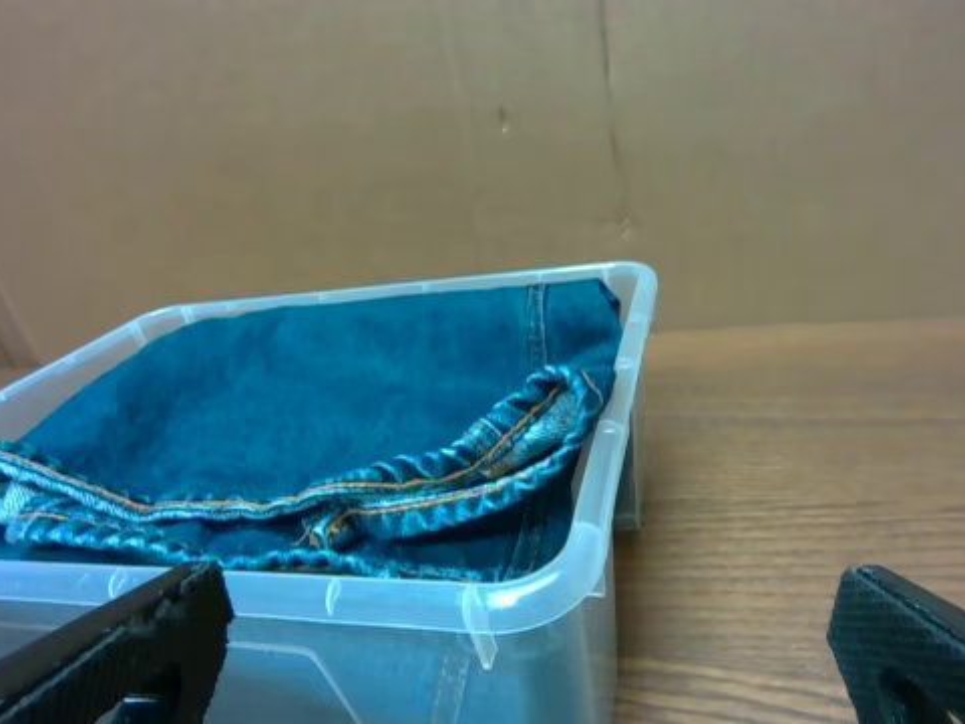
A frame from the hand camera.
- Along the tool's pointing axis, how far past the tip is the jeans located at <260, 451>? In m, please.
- ~0.190 m
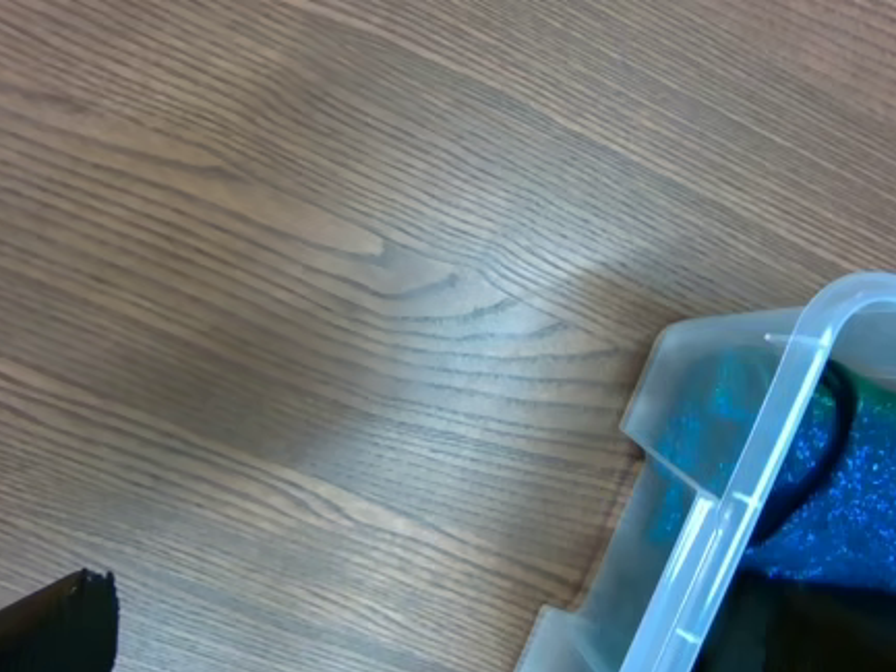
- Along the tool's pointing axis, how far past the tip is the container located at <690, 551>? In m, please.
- ~0.112 m
